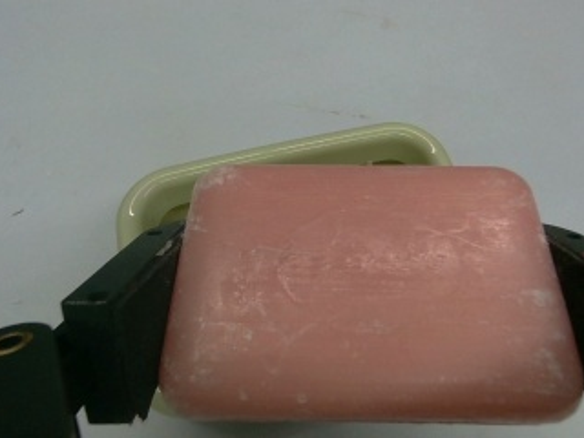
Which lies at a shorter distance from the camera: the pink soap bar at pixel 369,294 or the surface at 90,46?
The pink soap bar at pixel 369,294
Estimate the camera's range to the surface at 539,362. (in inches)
2.5 in
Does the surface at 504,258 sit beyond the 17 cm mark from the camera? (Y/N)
N
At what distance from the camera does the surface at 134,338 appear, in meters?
0.069 m
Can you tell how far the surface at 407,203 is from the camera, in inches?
3.1 in
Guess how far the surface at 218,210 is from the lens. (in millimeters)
83 mm
